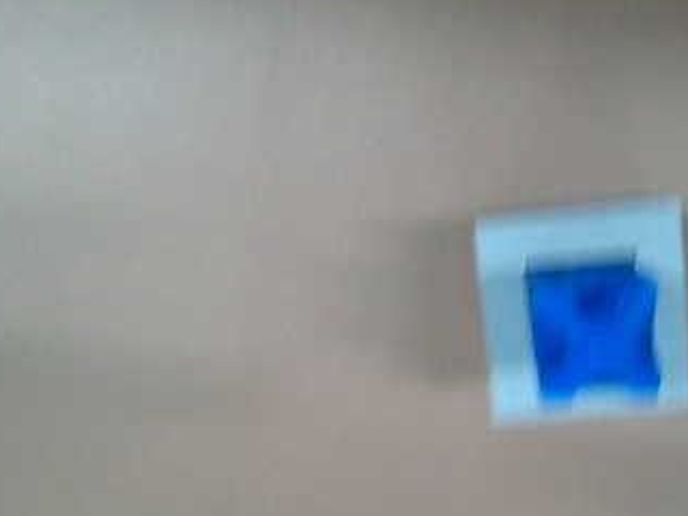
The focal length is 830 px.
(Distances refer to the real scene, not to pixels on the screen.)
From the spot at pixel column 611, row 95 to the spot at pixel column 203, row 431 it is 0.292 m.
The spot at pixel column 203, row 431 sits 0.480 m from the camera.
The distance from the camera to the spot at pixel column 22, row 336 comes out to 0.494 m.
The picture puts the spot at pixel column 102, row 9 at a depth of 0.468 m.
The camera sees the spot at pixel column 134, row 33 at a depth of 0.467 m.
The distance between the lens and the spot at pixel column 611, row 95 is 0.425 m.
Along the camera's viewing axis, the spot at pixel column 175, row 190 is 0.471 m out.
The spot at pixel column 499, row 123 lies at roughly 0.437 m from the camera.
